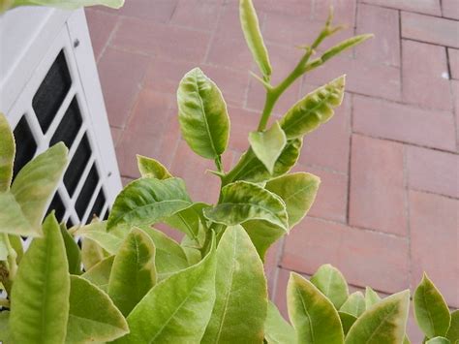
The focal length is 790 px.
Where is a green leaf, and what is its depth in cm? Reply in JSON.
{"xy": [39, 183], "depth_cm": 47.5}
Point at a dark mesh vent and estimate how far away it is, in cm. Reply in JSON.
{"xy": [51, 92], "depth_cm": 76.3}
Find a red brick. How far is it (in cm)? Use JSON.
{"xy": [349, 254], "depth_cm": 130.5}
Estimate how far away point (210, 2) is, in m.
1.751
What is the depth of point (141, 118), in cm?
147.2
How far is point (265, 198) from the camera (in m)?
0.524
